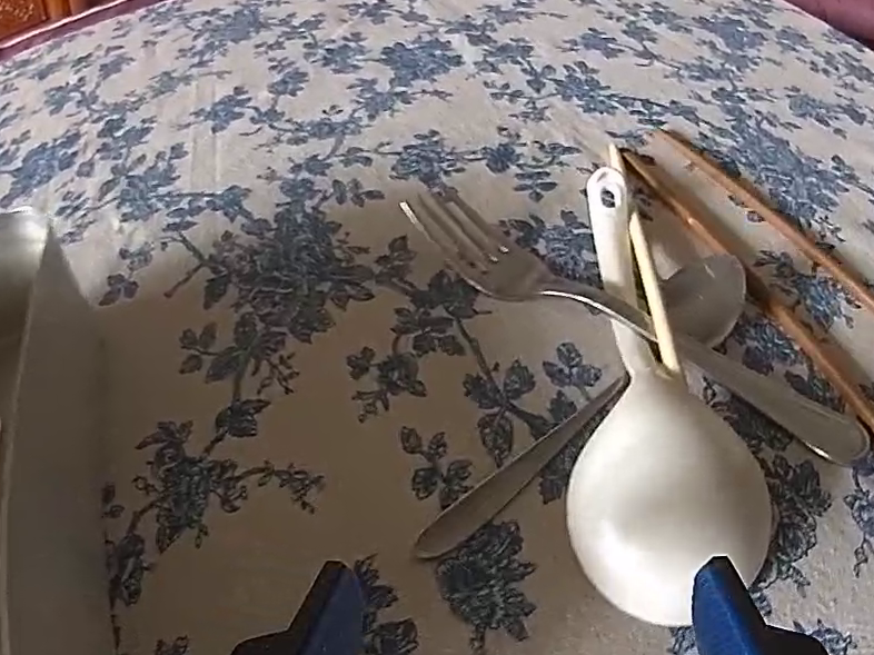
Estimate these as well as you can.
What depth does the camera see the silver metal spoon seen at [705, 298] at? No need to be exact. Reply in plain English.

The distance between the camera and the silver metal spoon seen at [705, 298] comes out to 22cm.

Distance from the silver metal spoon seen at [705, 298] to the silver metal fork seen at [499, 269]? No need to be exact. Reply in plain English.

Measured in 3D, the distance from the silver metal fork seen at [499, 269] to the silver metal spoon seen at [705, 298] is 7cm.

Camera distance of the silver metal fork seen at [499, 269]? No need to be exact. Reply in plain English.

The distance between the camera and the silver metal fork seen at [499, 269] comes out to 24cm.

